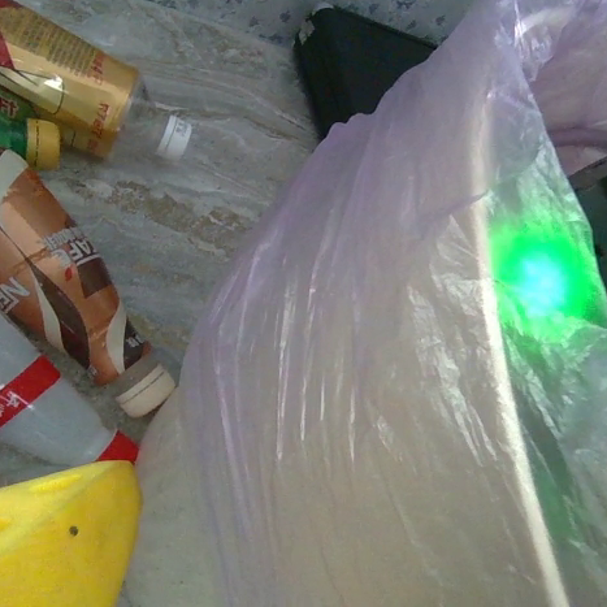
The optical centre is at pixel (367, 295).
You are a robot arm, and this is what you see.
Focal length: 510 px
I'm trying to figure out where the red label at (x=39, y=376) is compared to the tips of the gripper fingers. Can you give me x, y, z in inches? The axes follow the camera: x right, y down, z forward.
(-6.6, 0.2, 6.4)
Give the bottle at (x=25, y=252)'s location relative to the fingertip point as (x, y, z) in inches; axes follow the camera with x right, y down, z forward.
(-7.0, -2.3, 6.6)
